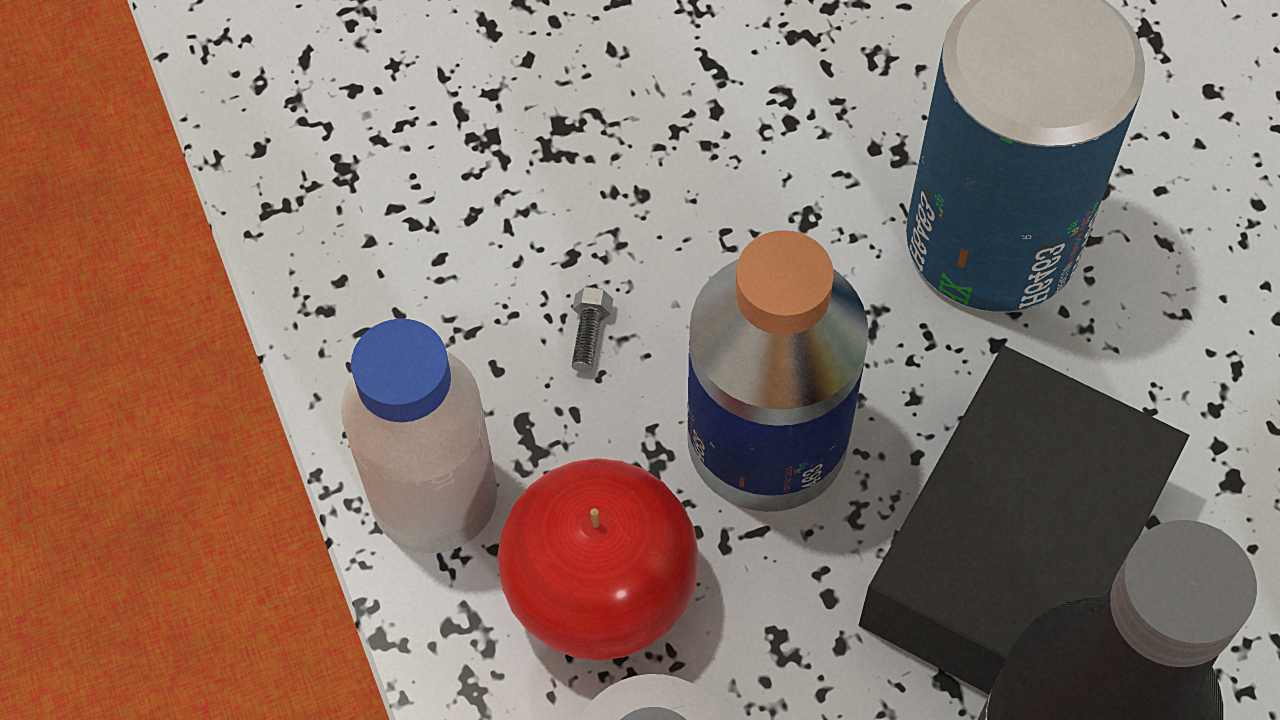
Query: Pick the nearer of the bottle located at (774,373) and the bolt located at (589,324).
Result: bottle
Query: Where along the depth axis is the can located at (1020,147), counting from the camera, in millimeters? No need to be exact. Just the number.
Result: 655
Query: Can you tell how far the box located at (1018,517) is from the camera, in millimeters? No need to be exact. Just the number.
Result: 678
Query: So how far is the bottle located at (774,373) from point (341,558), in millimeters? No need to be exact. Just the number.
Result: 179
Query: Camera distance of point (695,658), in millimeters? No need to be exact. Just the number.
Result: 699
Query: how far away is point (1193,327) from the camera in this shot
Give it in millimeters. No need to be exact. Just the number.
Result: 754
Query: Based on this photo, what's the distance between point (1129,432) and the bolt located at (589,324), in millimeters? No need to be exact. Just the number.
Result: 197
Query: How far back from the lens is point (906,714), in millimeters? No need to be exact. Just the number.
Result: 689
